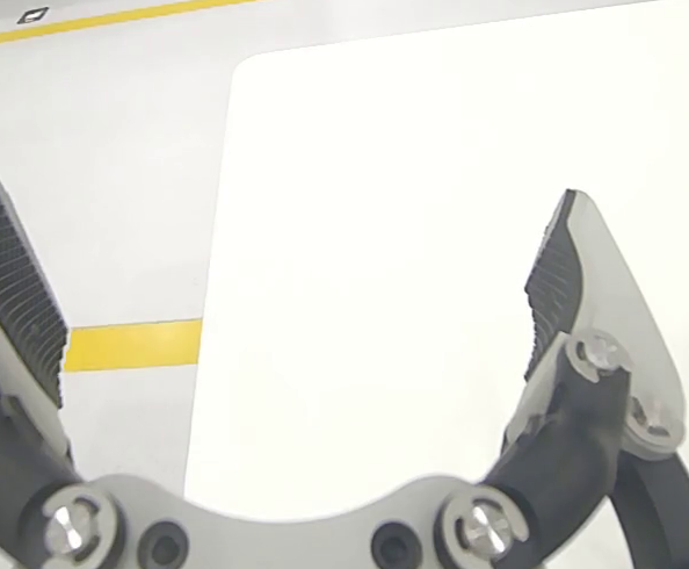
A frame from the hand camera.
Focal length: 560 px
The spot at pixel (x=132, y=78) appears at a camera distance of 1.8 meters.
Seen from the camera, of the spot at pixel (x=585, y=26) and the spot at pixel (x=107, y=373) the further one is the spot at pixel (x=107, y=373).
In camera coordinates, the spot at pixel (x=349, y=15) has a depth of 1.9 meters.
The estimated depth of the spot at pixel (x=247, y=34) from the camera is 1.9 meters.
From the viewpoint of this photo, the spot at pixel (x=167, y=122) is 1.6 meters away.
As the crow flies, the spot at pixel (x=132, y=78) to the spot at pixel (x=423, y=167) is 1.7 meters.
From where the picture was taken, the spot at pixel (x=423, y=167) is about 0.4 meters away.
